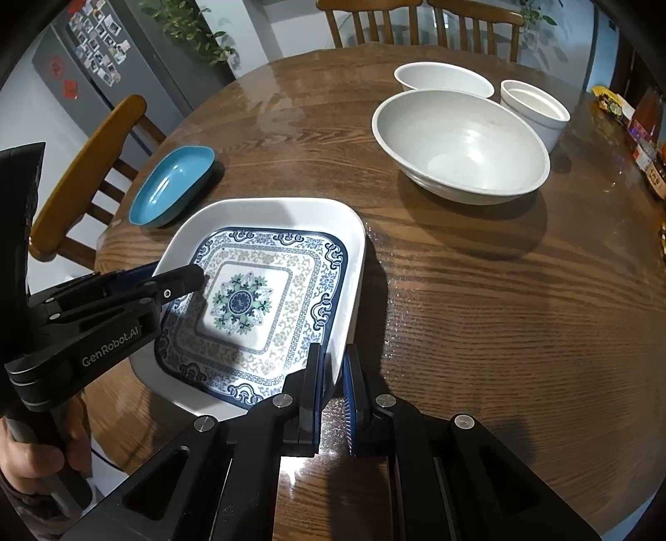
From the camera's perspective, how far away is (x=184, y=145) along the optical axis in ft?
1.113

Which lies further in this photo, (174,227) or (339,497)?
(174,227)

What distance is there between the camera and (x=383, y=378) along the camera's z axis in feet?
0.490

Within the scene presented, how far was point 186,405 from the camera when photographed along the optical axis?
0.395 ft

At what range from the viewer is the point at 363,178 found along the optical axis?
21.5 cm

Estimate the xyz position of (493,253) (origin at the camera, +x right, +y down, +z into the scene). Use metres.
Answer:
(0.122, -0.023, 0.163)

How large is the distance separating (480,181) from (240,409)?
247 mm

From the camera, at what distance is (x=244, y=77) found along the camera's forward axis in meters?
0.433

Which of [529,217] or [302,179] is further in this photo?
[302,179]

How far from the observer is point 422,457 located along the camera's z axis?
0.051 m

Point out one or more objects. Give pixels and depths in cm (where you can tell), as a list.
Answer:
- grey fridge [95,70]
- blue-patterned square plate [266,266]: 16.5 cm
- teal oval dish [174,187]: 28.0 cm
- white square dish [282,207]: 17.1 cm

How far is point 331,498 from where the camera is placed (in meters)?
0.123

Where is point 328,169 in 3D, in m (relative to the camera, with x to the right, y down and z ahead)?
(-0.002, -0.110, 0.228)

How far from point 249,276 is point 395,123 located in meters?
0.169

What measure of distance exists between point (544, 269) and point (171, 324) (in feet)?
0.921

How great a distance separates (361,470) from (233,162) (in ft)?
1.084

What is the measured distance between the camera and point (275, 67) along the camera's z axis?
1.368 ft

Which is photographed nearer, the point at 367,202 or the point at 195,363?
the point at 195,363
